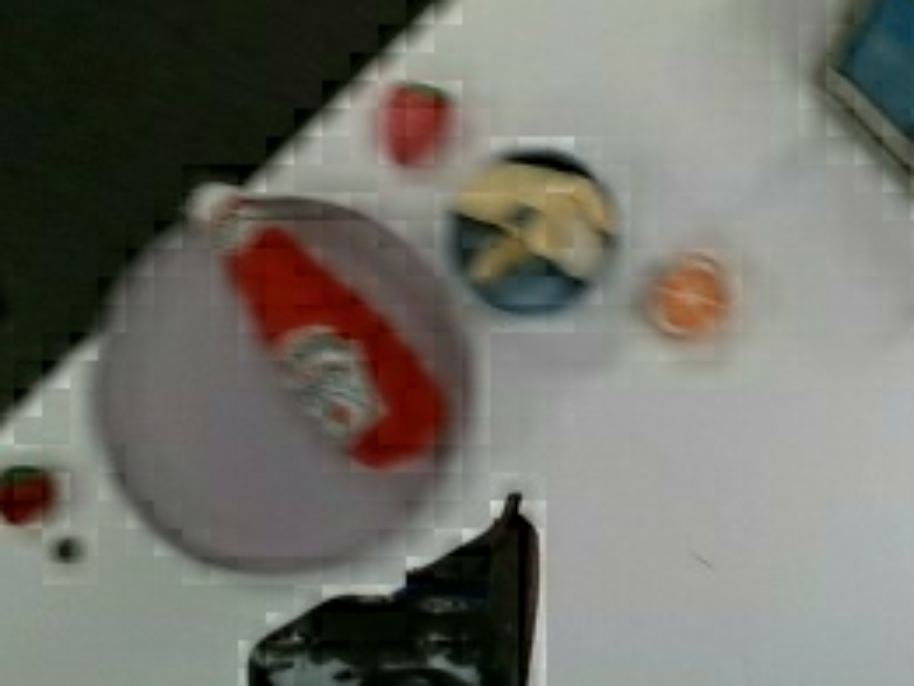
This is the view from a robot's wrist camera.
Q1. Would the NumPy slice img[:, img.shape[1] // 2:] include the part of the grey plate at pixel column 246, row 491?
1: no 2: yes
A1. 1

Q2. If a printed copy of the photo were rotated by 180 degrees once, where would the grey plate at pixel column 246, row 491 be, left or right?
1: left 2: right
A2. 2

